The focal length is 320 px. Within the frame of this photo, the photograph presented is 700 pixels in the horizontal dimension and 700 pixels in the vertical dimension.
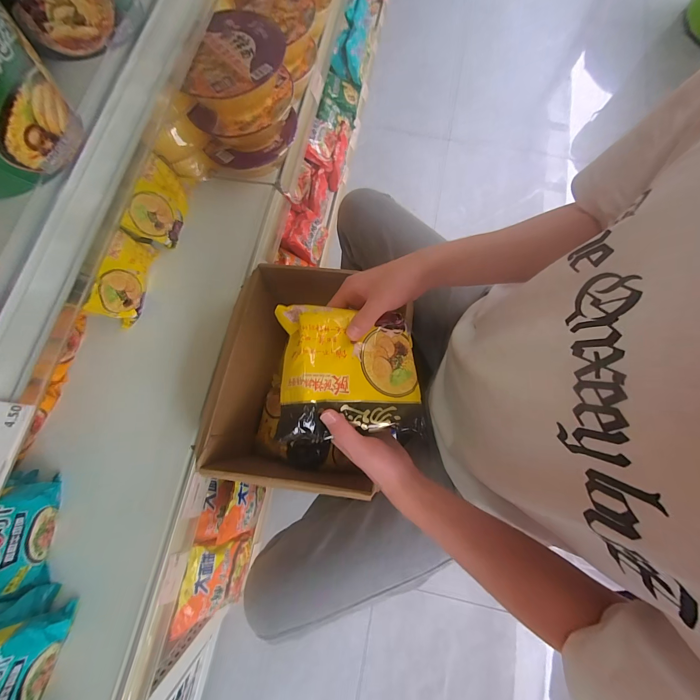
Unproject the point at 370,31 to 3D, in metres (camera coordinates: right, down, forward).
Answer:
(0.081, -1.254, 1.246)

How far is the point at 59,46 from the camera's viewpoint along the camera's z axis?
25.3cm

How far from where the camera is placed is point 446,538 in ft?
1.00

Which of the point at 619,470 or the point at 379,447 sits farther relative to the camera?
the point at 379,447

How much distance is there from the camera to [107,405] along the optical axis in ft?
1.86

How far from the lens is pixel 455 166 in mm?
1330

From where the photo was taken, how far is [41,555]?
472 mm

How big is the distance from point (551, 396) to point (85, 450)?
0.69 m

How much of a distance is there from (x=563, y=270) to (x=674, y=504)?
17.0cm

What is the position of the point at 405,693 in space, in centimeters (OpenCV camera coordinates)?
(15.7, 98.2, 90.6)

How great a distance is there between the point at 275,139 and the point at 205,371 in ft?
1.52

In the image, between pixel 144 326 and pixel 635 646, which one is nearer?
pixel 635 646

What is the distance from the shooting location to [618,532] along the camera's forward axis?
17.8 centimetres

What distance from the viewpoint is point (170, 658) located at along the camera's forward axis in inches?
24.60

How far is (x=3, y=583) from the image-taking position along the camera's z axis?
430mm

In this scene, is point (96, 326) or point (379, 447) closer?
point (379, 447)

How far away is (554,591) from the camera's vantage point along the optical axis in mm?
285

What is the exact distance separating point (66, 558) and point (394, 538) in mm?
521

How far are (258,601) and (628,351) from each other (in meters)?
0.45

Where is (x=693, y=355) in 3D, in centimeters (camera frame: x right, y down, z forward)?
(16.8, 0.3, 15.4)

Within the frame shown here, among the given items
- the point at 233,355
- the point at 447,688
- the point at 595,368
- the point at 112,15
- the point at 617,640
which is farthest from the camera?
the point at 447,688

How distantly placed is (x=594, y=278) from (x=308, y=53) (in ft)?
2.58

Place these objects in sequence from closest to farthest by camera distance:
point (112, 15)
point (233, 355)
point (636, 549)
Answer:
1. point (636, 549)
2. point (112, 15)
3. point (233, 355)
